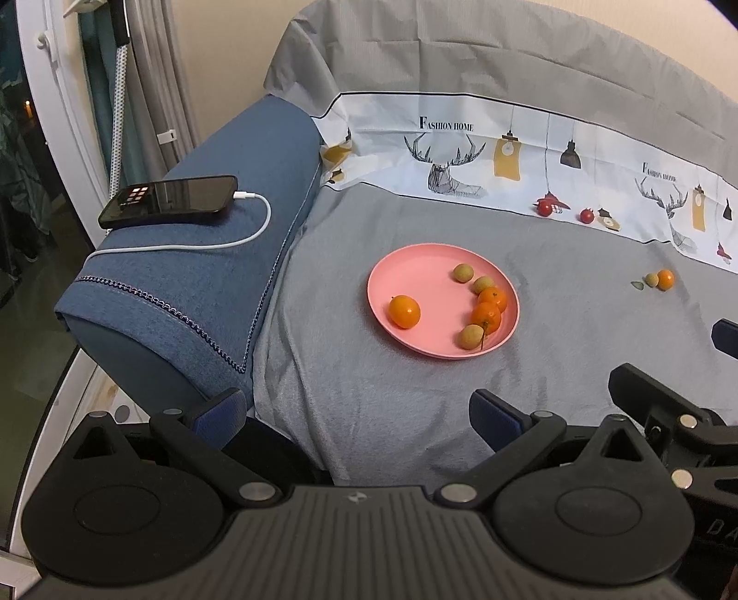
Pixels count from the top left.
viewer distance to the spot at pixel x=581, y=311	435 millimetres.
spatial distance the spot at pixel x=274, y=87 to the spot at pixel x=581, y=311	760 millimetres.
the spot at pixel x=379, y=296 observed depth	438 millimetres.
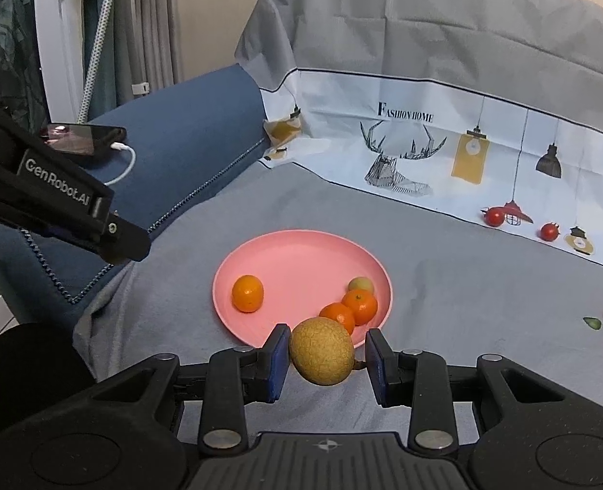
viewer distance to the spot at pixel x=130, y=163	363 millimetres.
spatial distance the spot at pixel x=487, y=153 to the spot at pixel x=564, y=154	170 millimetres.
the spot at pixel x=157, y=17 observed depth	863 millimetres.
